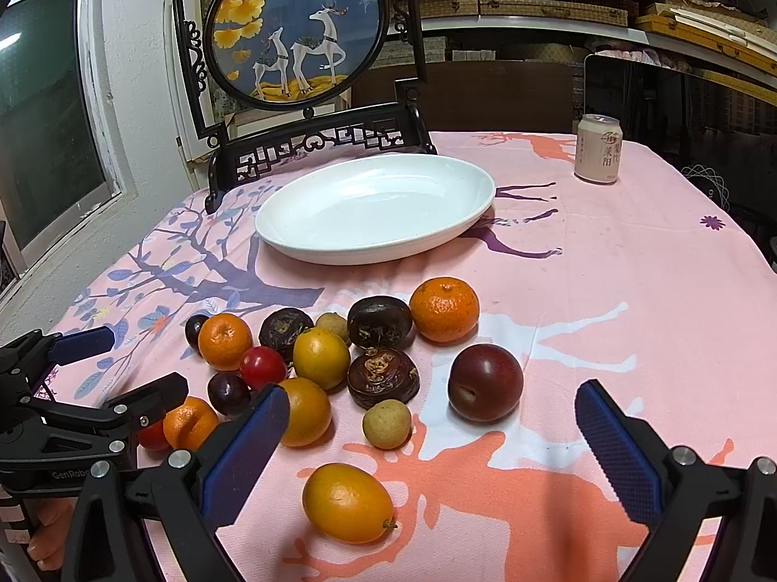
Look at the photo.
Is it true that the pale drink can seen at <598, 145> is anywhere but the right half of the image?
no

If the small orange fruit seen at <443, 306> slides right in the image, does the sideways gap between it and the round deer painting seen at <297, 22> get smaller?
no

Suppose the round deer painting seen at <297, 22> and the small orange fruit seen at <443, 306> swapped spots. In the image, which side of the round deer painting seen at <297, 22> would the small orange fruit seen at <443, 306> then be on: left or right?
left

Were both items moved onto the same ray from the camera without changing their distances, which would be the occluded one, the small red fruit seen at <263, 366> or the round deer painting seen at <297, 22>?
the round deer painting

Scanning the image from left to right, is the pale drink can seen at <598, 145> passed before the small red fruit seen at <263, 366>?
no

